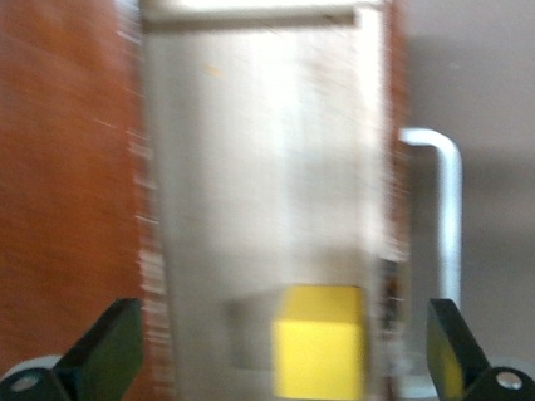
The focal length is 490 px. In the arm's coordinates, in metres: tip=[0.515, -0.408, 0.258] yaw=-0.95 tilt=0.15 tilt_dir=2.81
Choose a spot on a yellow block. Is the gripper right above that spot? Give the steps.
Yellow block: at (319, 342)
Where the gripper would land: (328, 189)
Offset right in the image ≈ 0.000 m
Offset up in the image ≈ -0.071 m
Image right, in the arm's axes = (cos(yaw), sin(yaw)) = (cos(-0.95), sin(-0.95)) = (0.582, -0.813)
Image up, in the arm's axes = (-sin(yaw), cos(yaw)) = (0.813, 0.582)
Move = offset right × image right + offset up × image up = 0.000 × (0.582, -0.813) + (-0.071) × (0.813, 0.582) = (-0.058, -0.041) m
Goal = tip + move = (0.515, -0.408) + (-0.058, -0.041) = (0.457, -0.449) m
Distance to move = √((-0.058)² + (-0.041)²) = 0.071 m
Lined up (within 0.02 m)? 0.071 ≥ 0.02, so no
